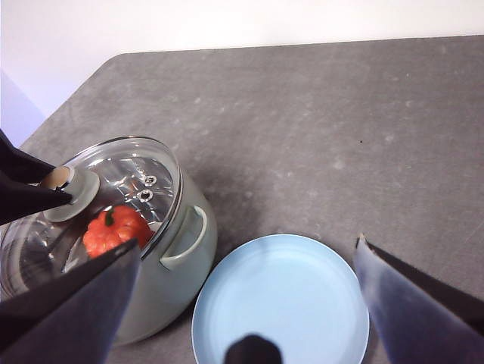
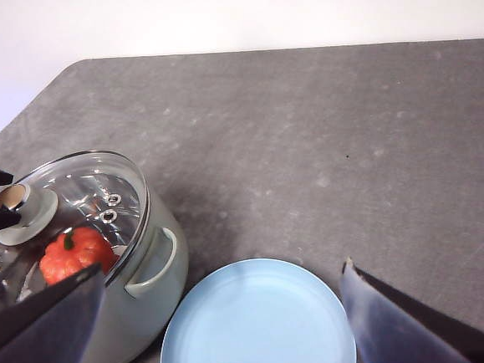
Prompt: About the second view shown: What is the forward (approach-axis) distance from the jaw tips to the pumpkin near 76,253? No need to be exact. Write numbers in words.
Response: Two hundred fifty-six millimetres.

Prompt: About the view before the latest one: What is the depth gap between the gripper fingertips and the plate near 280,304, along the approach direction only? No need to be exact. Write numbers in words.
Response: Two hundred twelve millimetres.

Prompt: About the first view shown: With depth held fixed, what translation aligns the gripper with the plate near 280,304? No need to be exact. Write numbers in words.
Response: Thirty-nine millimetres to the right, two hundred thirteen millimetres down.

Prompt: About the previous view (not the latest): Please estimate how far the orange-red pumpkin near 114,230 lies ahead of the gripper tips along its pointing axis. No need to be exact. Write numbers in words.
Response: Two hundred fifty-five millimetres.

